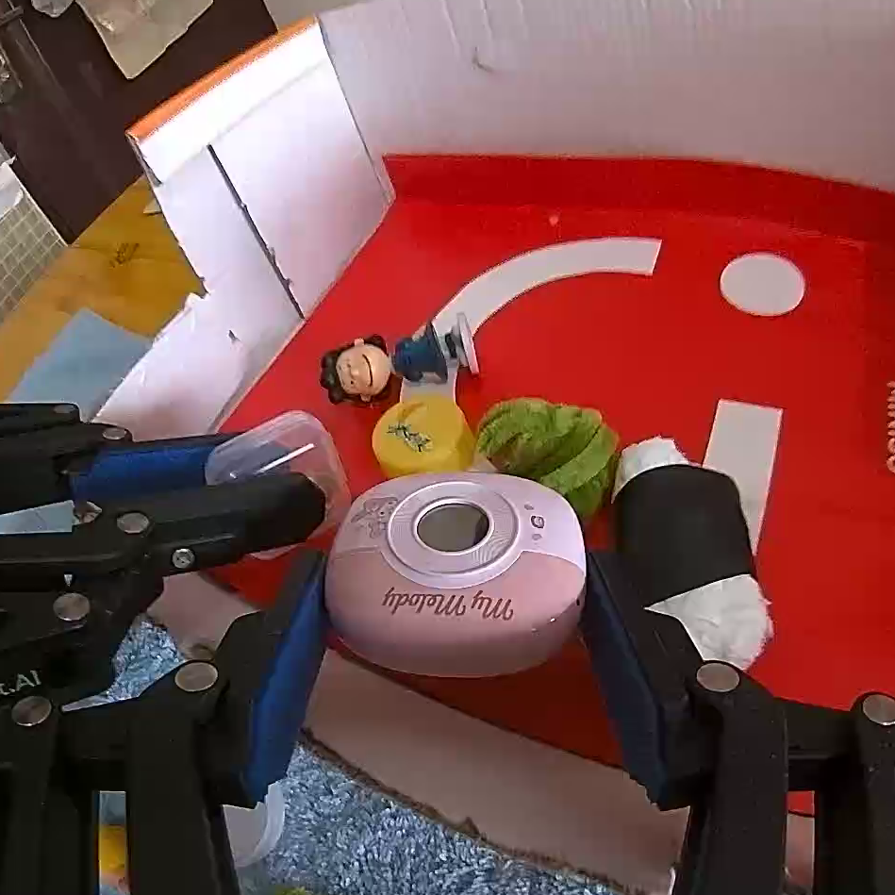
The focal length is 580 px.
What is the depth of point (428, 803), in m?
0.118
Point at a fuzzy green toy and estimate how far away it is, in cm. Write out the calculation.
Pixel: (563, 449)
Endpoints: (492, 407), (611, 478)
Size in the image = √((611 − 492)² + (478 − 407)²) = 139 px
Physical size ≈ 3.5 cm
Depth = focal length × physical size / size in the image = 580 × 3.5 / 139 = 14.6 cm
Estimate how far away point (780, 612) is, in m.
0.119
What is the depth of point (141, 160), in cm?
15.9
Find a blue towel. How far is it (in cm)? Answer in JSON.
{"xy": [401, 875], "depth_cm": 10.9}
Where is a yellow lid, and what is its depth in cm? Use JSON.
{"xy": [422, 432], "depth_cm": 16.7}
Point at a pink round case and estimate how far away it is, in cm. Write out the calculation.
Pixel: (448, 572)
Endpoints: (327, 574), (585, 574)
Size in the image = 585 − 327 = 258 px
Physical size ≈ 4.8 cm
Depth = focal length × physical size / size in the image = 580 × 4.8 / 258 = 10.8 cm
